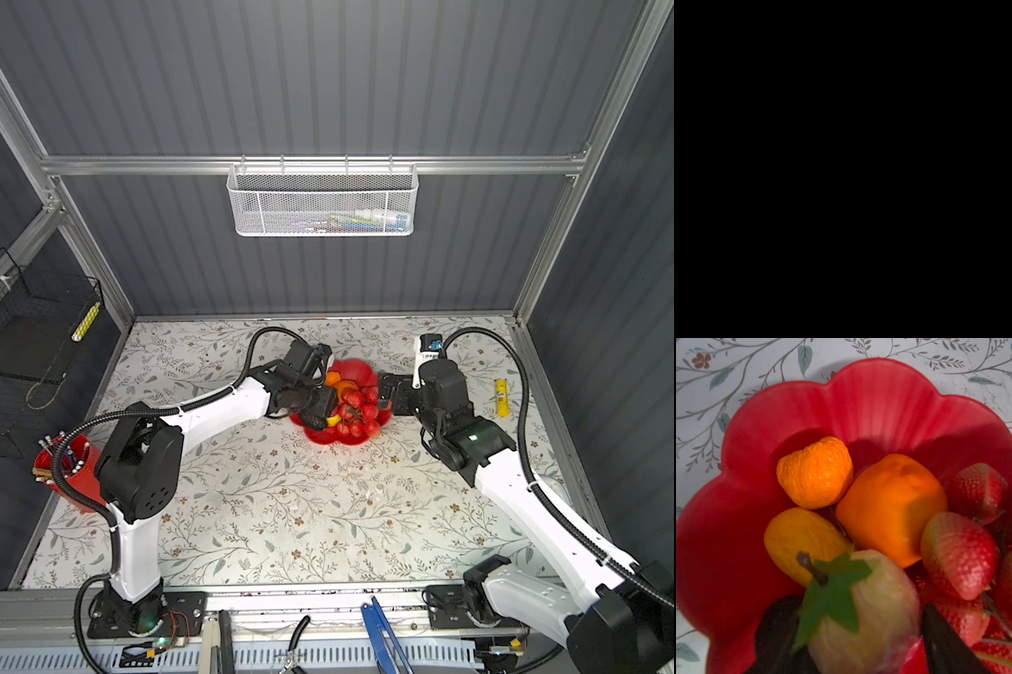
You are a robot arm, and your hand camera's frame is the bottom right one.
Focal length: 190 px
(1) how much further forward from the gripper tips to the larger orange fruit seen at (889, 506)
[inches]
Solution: 1.4 in
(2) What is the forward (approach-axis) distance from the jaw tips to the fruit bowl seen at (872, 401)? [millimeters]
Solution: 111 mm
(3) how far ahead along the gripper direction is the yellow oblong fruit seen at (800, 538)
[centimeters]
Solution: 3.9 cm
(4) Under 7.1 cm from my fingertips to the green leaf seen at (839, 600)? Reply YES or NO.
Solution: YES
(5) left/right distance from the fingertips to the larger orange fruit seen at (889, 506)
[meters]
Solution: Right: 0.015 m
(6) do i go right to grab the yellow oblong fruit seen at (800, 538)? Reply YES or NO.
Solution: NO
